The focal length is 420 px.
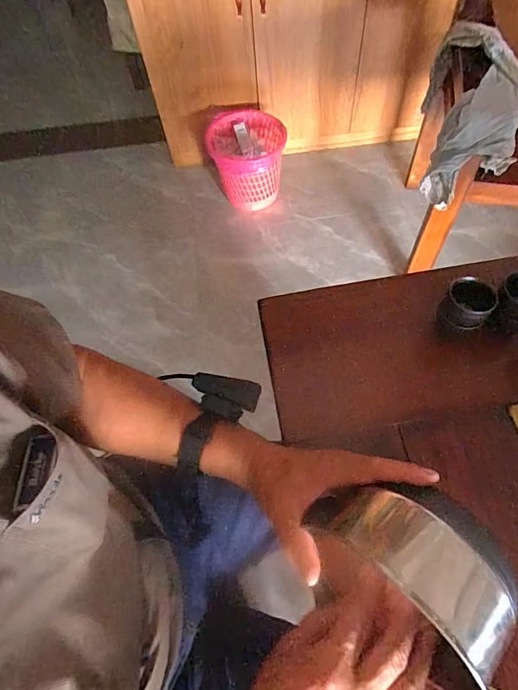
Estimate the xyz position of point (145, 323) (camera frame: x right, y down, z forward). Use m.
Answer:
(-0.352, -0.068, 1.315)

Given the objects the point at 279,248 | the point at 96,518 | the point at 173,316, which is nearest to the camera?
the point at 96,518

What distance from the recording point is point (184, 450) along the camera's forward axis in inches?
16.84

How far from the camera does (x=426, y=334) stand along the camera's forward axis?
1.701 feet

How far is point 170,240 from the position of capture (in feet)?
4.863

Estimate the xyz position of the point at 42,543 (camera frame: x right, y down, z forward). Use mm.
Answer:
(-146, 134, 293)

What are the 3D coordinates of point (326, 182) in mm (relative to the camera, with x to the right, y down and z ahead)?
(271, -646, 1615)

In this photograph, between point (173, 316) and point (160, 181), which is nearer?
point (173, 316)

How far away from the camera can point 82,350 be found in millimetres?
450

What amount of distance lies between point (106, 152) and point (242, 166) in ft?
1.928

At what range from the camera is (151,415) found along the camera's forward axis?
1.439ft

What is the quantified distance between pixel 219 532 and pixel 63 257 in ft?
3.844

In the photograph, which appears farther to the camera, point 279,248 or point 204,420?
point 279,248

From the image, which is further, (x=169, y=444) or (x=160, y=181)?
(x=160, y=181)

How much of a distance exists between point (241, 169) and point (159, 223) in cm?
37.9

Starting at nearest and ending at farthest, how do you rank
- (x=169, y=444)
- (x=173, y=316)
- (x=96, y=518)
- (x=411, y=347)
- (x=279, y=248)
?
1. (x=96, y=518)
2. (x=169, y=444)
3. (x=411, y=347)
4. (x=173, y=316)
5. (x=279, y=248)

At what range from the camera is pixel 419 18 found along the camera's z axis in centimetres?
132.7

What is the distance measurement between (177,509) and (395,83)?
5.332 feet

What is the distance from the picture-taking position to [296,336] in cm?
54.2

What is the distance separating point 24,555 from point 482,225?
1.614 metres

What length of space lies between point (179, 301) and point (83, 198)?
23.01 inches

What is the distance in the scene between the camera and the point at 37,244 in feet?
4.772

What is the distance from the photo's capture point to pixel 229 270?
1409 mm
